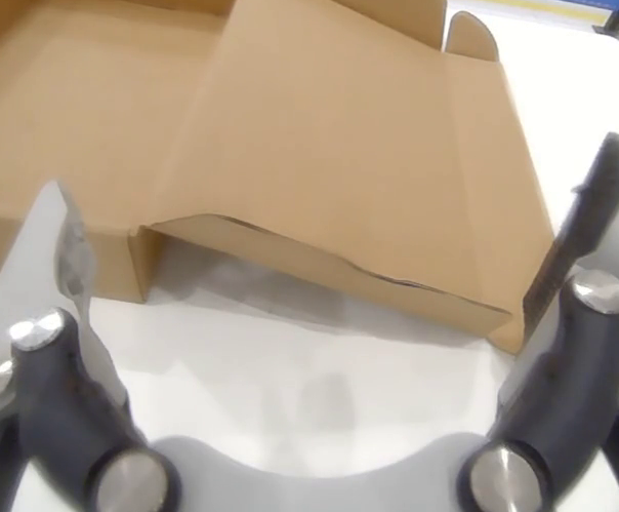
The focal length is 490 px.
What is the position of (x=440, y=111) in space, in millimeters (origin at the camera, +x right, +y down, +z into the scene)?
(110, -121, 405)

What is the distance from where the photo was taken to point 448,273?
1.024ft

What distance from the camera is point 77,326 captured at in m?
0.09

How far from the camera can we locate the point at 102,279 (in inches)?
10.88

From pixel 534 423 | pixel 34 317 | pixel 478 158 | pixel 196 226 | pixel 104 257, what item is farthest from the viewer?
pixel 478 158

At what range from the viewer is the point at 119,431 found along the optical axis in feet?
0.23

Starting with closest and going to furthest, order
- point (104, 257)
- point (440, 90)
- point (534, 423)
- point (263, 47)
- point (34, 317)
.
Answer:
1. point (534, 423)
2. point (34, 317)
3. point (104, 257)
4. point (263, 47)
5. point (440, 90)

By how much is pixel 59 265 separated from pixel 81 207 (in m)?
0.25

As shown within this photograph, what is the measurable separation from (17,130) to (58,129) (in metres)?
0.03

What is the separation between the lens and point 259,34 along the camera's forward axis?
35.7 cm

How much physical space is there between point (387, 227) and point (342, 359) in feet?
0.27

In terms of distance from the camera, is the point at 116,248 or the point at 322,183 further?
the point at 322,183

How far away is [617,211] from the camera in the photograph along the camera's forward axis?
79 mm

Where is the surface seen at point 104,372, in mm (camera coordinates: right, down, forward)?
(-33, 18, 84)

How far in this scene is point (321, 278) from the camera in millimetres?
252

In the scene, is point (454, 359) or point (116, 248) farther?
point (454, 359)

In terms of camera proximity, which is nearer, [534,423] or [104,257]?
[534,423]

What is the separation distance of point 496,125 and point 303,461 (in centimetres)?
31.2

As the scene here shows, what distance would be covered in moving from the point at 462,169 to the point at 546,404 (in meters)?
0.33

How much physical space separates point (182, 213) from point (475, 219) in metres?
0.21

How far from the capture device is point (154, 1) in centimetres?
45.9

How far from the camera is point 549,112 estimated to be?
0.45m

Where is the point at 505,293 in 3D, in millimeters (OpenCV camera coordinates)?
(124, 25, 319)
